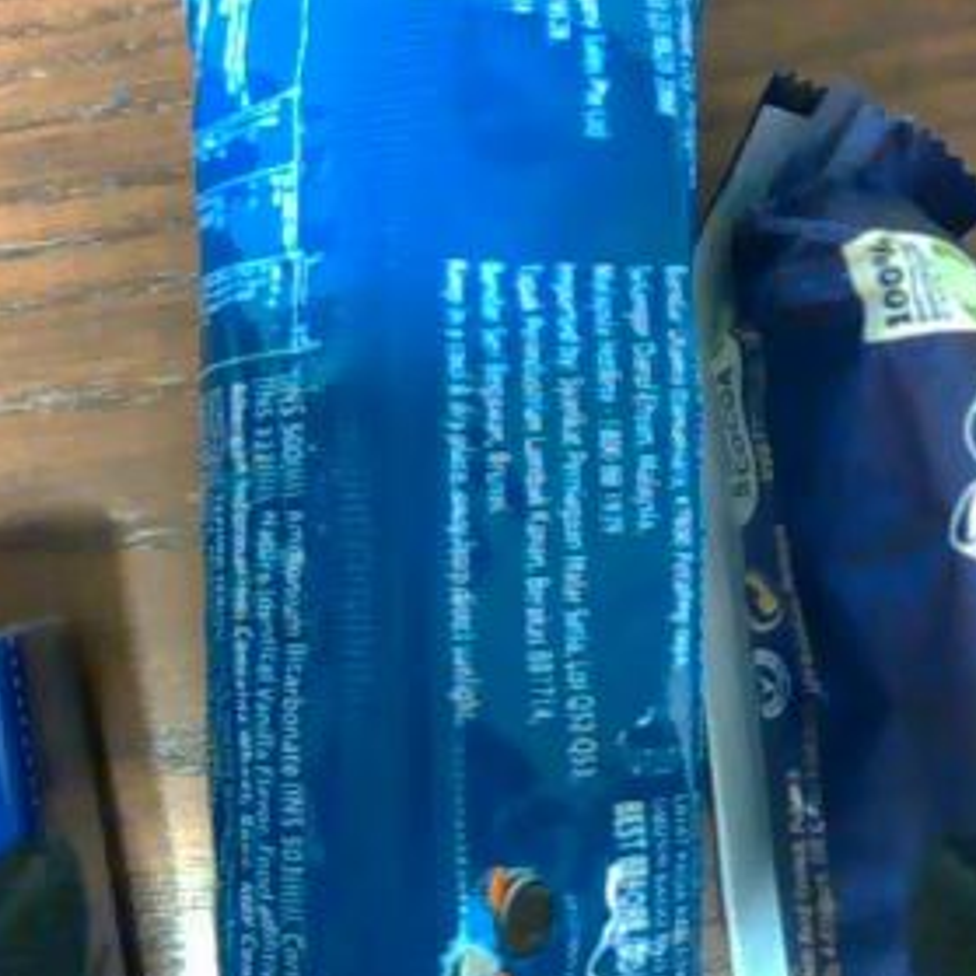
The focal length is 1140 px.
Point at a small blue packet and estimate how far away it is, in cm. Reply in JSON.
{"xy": [442, 40], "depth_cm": 9.8}
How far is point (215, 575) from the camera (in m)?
0.10
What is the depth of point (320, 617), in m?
0.09
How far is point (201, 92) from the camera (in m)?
0.11
